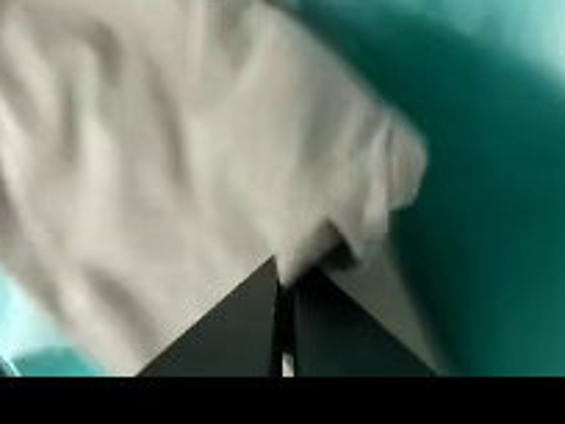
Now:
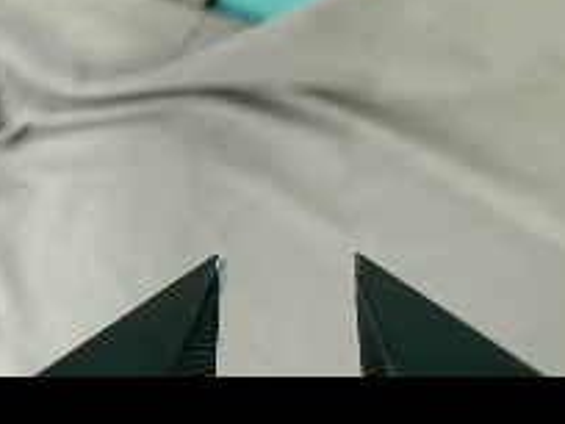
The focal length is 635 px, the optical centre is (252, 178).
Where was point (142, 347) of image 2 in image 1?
on the gripper
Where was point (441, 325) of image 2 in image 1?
on the gripper
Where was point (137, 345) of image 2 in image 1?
on the gripper
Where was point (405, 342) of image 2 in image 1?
on the gripper
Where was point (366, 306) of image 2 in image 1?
on the gripper
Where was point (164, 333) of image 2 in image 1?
on the gripper
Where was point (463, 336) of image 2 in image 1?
on the gripper
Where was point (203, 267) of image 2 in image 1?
on the gripper
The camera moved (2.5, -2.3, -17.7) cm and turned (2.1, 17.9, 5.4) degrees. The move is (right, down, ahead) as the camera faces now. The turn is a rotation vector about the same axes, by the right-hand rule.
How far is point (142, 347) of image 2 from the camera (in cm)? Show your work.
Match in image 1: it moves with the camera, so can't triangulate
Depth: about 11.1 cm
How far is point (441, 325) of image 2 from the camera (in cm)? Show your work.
Match in image 1: it moves with the camera, so can't triangulate
Depth: about 12.5 cm
